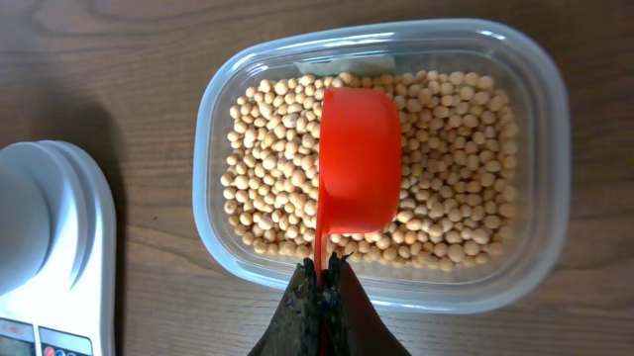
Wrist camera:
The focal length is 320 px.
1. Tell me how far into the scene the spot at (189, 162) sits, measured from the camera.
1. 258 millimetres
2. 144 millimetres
1
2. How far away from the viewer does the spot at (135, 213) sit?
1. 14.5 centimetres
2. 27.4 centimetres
2
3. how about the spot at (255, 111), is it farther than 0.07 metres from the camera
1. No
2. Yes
2
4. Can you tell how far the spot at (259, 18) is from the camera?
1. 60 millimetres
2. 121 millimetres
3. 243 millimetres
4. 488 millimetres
3
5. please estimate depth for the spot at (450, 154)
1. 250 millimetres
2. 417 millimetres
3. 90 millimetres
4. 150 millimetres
4
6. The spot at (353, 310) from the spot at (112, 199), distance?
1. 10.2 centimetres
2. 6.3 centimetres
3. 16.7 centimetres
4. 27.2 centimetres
4
